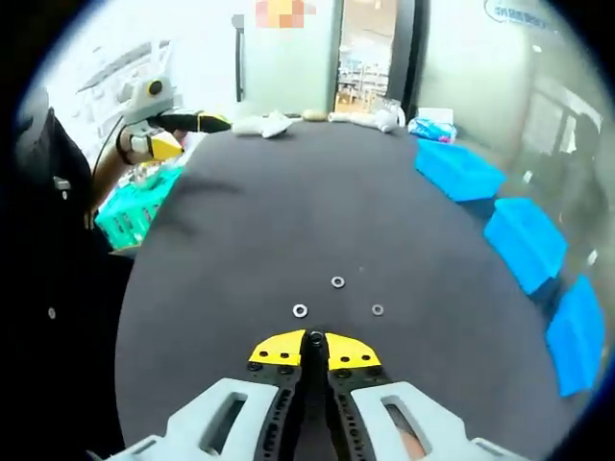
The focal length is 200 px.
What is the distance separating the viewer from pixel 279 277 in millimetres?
153

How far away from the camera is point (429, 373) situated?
0.099 meters

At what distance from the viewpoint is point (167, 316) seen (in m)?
0.118

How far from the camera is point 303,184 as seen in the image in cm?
24.8

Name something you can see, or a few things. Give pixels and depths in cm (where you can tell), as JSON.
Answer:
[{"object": "teal basket", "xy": [135, 206]}, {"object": "small washer", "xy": [315, 338], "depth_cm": 11.6}, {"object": "dark table", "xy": [259, 210], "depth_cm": 20.9}]

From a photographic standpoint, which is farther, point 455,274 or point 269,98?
point 269,98

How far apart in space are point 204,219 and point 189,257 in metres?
0.053

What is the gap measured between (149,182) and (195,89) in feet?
2.818

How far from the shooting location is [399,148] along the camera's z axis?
0.381 meters

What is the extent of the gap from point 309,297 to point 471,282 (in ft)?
0.506

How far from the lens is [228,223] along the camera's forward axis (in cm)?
19.3

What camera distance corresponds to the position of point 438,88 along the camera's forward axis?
0.460 metres

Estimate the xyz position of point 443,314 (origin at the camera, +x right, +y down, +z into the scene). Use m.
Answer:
(0.101, 0.062, 0.131)

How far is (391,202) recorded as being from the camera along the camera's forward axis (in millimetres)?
232

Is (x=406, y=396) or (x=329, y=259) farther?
(x=329, y=259)

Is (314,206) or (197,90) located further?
(197,90)

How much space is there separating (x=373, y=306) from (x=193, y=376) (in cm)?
13.6

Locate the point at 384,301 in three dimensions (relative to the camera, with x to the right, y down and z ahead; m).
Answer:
(0.051, 0.048, 0.142)
